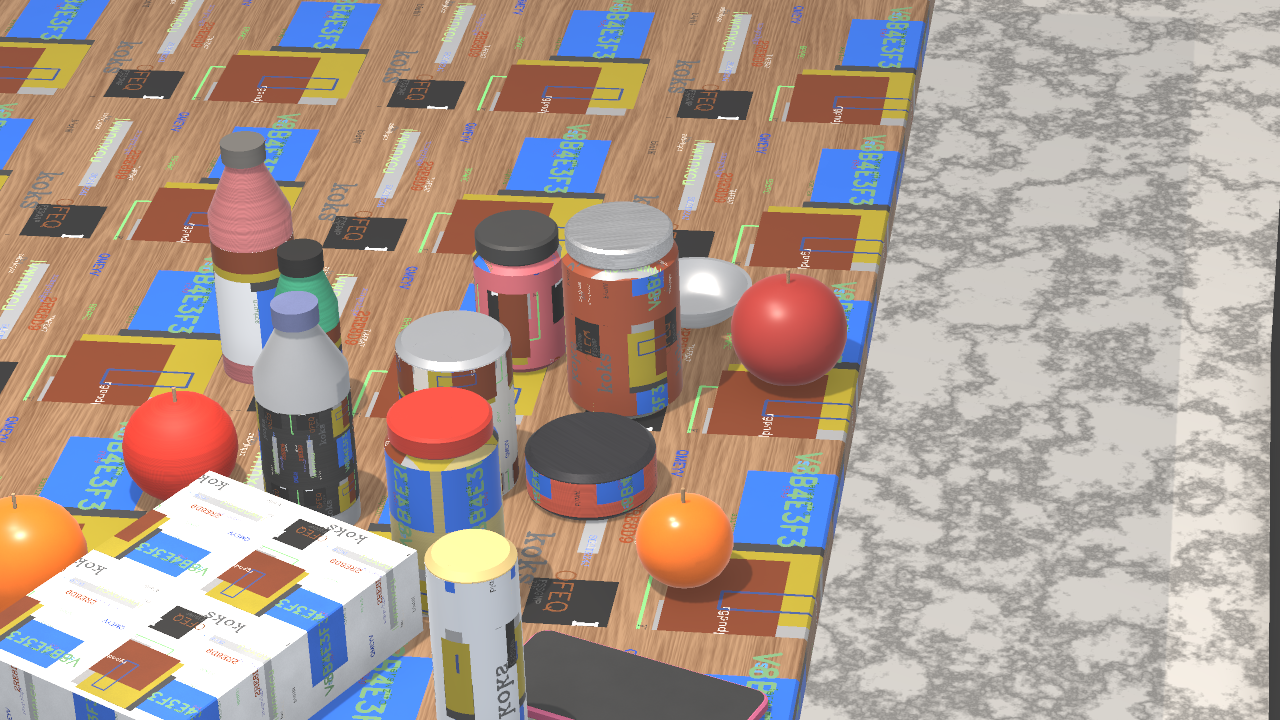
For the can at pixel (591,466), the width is 0.08 m.
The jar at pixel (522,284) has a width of 0.06 m.
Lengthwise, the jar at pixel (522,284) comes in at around 0.11 m.
